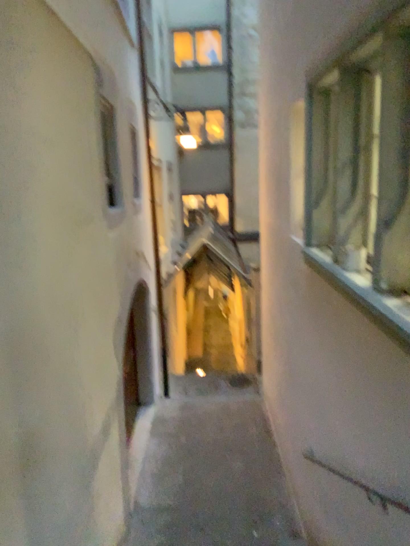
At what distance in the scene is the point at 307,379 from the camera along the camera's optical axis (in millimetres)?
3586

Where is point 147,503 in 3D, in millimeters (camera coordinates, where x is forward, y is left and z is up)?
(4613, 583, -2430)

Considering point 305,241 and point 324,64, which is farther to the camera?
point 305,241

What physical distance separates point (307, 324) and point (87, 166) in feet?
6.75

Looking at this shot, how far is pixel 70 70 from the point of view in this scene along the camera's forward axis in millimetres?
2906

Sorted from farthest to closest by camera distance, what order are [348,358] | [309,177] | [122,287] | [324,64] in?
[122,287]
[309,177]
[324,64]
[348,358]

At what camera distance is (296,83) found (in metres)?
3.72

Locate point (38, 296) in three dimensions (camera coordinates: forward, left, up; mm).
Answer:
(2162, 797, -142)

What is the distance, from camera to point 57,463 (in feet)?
7.79

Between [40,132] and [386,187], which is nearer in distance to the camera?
[386,187]

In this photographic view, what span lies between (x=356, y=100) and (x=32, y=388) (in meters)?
2.31

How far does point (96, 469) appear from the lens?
332 centimetres

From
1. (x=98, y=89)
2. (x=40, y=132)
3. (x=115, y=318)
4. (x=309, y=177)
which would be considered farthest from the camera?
(x=115, y=318)

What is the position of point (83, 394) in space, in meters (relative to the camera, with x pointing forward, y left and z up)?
(2.94, 0.79, -0.83)

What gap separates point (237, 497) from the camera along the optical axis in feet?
15.5

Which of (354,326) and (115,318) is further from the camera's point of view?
(115,318)

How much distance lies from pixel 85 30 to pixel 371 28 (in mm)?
2039

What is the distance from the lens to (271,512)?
446cm

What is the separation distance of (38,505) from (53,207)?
1481 millimetres

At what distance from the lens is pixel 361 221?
2.40m

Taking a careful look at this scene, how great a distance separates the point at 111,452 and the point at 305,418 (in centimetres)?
169

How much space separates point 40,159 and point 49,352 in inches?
38.4

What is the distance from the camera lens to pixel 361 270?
2.35 m
